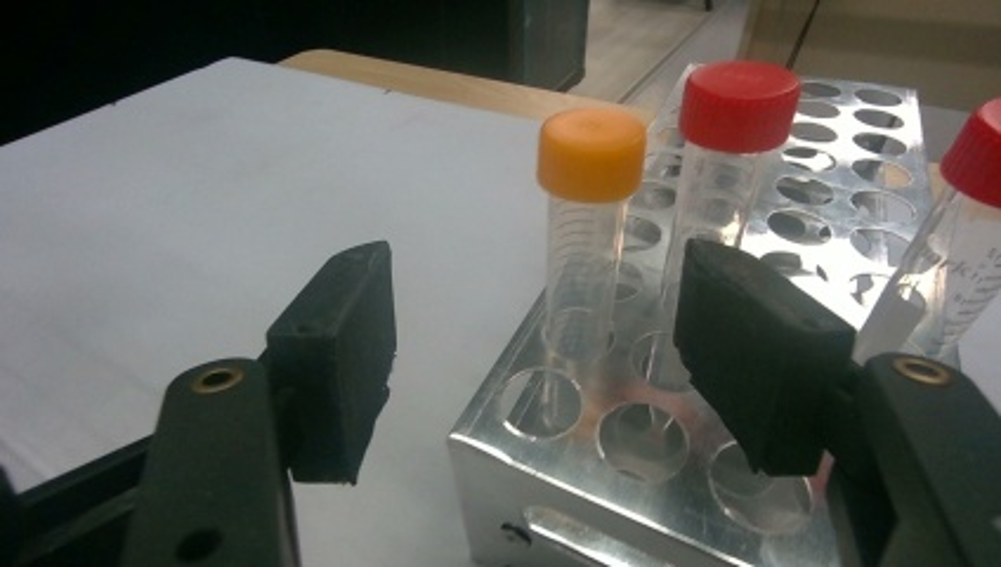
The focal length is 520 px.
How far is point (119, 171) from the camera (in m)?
0.348
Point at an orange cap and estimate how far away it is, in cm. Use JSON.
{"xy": [593, 138], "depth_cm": 9.5}
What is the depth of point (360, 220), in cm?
29.9
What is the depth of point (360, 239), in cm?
28.6
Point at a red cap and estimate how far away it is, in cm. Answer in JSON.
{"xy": [742, 93], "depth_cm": 9.4}
